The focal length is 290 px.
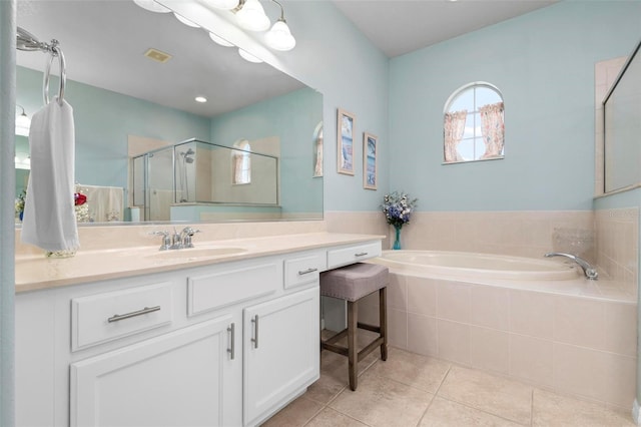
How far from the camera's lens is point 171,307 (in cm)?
93

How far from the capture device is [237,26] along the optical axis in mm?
1799

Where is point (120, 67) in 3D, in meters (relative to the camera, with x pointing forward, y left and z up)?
(1.33, 0.91, 0.66)

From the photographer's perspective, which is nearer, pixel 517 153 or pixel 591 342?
pixel 591 342

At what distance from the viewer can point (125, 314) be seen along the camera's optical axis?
0.82m

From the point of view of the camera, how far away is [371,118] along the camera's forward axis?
3141 millimetres

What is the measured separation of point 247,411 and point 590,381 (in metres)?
1.73

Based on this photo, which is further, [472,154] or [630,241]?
[472,154]

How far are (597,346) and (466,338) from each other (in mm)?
627

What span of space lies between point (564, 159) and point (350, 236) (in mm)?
2103

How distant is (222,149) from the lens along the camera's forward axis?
5.69ft

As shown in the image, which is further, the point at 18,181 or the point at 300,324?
the point at 300,324

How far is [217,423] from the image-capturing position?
3.49ft

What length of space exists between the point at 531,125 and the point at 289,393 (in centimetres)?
299

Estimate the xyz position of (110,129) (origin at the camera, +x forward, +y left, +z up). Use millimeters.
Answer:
(1293, 928, 370)

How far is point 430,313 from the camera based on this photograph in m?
2.02

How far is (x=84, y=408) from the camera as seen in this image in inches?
29.5

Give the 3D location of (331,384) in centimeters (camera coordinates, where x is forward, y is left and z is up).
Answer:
(169, -6, -99)

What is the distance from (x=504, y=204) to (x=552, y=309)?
1.43 m

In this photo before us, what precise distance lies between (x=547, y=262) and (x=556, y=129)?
3.87 ft

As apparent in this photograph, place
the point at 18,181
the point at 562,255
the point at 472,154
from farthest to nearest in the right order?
the point at 472,154 → the point at 562,255 → the point at 18,181

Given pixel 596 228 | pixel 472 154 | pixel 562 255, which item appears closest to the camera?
pixel 562 255

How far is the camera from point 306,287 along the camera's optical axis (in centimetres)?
147
